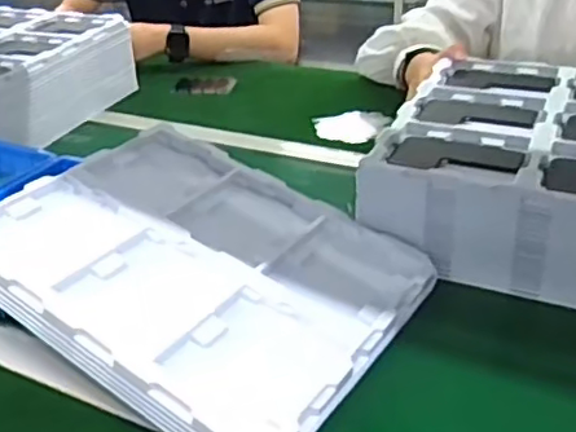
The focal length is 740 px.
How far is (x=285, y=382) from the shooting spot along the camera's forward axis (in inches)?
20.40

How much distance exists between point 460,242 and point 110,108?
24.75 inches

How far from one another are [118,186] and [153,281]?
0.416 ft

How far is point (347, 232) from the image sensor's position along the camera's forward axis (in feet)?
2.258

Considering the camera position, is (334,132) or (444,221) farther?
(334,132)

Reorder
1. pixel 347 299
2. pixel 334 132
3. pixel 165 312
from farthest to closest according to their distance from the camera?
pixel 334 132, pixel 347 299, pixel 165 312

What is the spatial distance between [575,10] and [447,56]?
30.8cm

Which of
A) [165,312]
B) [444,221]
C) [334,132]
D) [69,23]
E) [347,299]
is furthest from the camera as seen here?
[69,23]

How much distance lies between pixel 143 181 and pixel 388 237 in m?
0.234

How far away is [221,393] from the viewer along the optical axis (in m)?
0.496

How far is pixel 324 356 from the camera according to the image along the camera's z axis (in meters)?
0.548

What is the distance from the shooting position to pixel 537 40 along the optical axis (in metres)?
1.145

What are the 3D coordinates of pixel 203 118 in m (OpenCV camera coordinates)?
(-0.126, -0.147, 1.094)

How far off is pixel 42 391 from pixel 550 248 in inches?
16.96

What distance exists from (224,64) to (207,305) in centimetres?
76.7

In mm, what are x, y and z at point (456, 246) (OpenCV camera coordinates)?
(150, 27, 682)

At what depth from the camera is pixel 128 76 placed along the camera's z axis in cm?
110.8

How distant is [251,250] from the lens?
64.4cm

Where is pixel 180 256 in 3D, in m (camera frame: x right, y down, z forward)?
(-0.089, 0.034, 0.609)

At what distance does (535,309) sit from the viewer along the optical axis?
672 mm

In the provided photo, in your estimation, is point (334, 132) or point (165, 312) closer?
point (165, 312)

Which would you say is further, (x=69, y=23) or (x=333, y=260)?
(x=69, y=23)

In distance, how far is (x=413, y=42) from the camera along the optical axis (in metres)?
1.104
